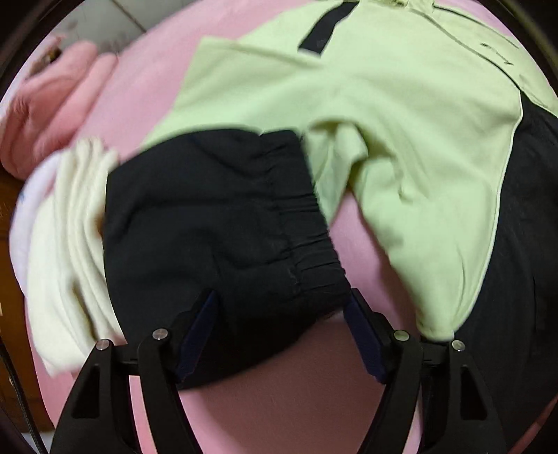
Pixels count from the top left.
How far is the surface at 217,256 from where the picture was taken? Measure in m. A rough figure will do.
About 0.11 m from the camera.
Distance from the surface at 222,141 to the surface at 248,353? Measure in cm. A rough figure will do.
About 12 cm apart.
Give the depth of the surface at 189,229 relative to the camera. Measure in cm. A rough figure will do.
It's about 11 cm away.
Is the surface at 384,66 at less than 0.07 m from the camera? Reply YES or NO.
NO
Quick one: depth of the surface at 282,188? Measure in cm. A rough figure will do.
11 cm from the camera.
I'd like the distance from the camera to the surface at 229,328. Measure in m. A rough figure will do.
Close to 0.10 m.
